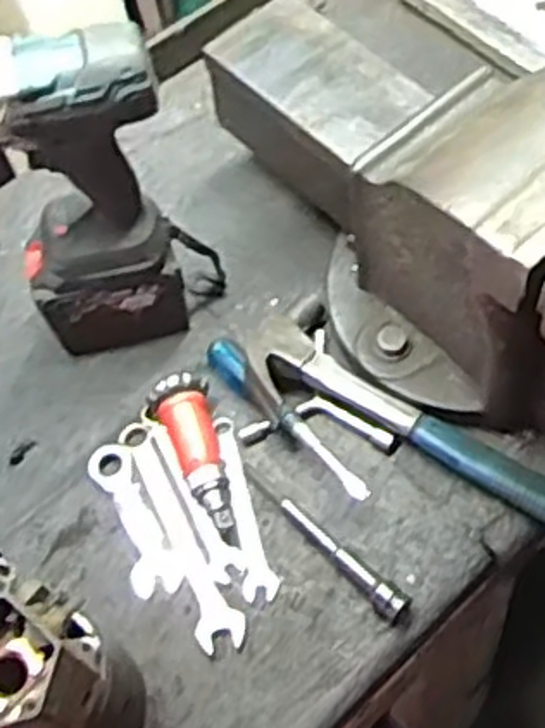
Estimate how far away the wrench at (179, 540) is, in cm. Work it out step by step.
Edge pixels: (130, 424), (214, 651)
Physical size across the line of sight ~ 19.1 cm
Apparent size = sqrt((214 - 130)**2 + (651 - 424)**2) = 242 px
Focal length ~ 960 px
Depth = focal length * physical size / apparent size = 960 * 19.1 / 242 = 75.8 cm
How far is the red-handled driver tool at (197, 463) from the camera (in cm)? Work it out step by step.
Edge pixels: (187, 371), (228, 545)
Physical size across the line of sight ~ 14.2 cm
Apparent size = sqrt((228 - 187)**2 + (545 - 371)**2) = 179 px
Depth = focal length * physical size / apparent size = 960 * 14.2 / 179 = 76.2 cm
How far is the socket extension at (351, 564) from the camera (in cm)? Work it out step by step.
Edge pixels: (278, 505), (407, 611)
Physical size across the line of sight ~ 12.7 cm
Apparent size = sqrt((407 - 278)**2 + (611 - 505)**2) = 167 px
Depth = focal length * physical size / apparent size = 960 * 12.7 / 167 = 73.0 cm
